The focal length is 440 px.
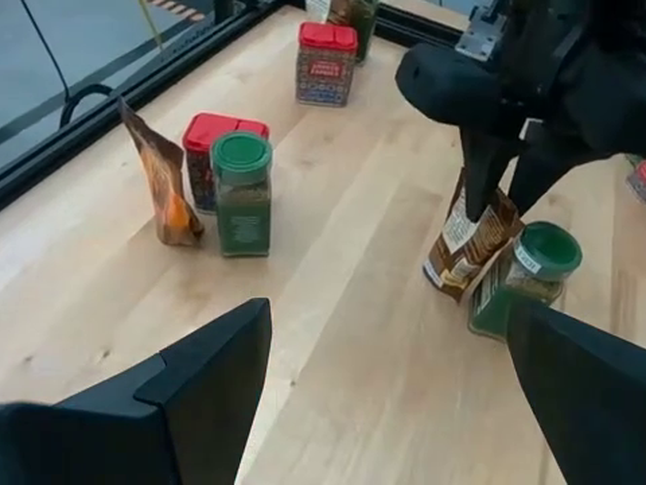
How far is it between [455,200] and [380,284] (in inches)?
3.87

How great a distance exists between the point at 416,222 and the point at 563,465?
366 mm

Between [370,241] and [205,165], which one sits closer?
[205,165]

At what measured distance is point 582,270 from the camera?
42.5 cm

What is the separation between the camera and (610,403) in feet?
0.223

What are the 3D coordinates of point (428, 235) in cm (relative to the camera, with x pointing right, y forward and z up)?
(10.6, 43.0, 0.7)

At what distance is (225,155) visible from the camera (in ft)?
1.028

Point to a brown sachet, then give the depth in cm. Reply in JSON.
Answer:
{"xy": [469, 245], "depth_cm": 34.3}

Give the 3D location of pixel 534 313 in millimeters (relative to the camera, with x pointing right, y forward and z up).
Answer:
(46, 92, -15)

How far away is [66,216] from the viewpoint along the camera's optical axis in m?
0.394

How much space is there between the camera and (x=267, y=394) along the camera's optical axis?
31.7cm

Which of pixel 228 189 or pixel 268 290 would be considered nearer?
pixel 228 189

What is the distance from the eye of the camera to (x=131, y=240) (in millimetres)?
387

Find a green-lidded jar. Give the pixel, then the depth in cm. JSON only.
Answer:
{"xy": [529, 274], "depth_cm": 29.5}

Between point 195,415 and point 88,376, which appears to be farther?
point 88,376

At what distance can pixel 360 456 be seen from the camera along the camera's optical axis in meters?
0.297

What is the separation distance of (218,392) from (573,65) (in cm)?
25.1

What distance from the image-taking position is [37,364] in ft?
1.027

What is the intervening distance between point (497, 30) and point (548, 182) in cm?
51.2
